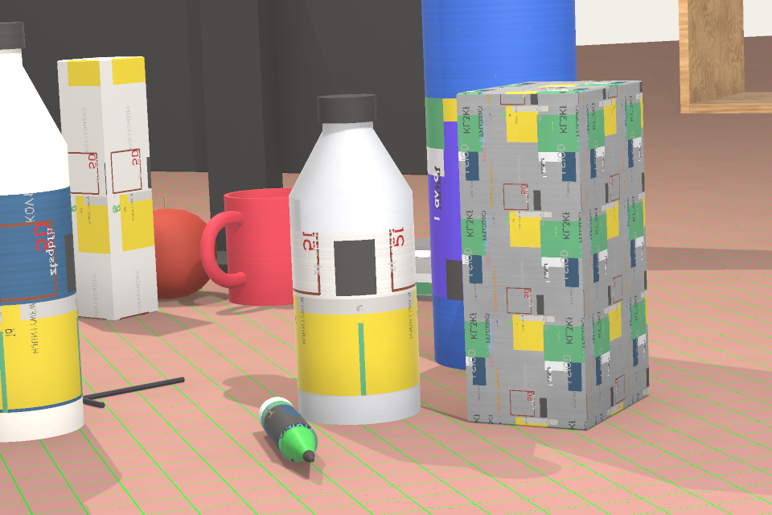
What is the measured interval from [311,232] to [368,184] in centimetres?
3.8

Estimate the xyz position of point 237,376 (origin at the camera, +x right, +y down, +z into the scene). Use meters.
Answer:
(-0.086, 0.068, 1.185)

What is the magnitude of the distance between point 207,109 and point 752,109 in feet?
5.235

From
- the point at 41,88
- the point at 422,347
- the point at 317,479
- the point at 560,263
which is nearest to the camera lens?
the point at 317,479

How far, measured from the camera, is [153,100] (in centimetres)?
171.0

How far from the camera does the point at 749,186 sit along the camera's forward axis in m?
2.080

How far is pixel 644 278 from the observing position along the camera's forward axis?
3.524ft

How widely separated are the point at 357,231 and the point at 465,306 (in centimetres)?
6.6

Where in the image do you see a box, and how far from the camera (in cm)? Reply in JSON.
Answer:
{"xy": [553, 252], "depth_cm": 100.3}

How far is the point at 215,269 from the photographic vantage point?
1.417 m

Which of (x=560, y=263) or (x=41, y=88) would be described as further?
(x=41, y=88)

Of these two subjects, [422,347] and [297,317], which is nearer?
[297,317]

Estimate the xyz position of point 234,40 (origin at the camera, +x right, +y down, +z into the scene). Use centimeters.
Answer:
(-12.0, -17.2, 163.1)

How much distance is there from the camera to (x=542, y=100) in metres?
0.995

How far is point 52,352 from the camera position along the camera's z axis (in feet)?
3.410

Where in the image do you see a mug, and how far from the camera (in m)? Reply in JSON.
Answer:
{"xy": [252, 247], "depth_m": 1.434}

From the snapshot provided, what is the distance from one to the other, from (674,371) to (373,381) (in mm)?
198

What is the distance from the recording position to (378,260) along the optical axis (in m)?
1.034

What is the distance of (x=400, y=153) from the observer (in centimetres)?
160.2
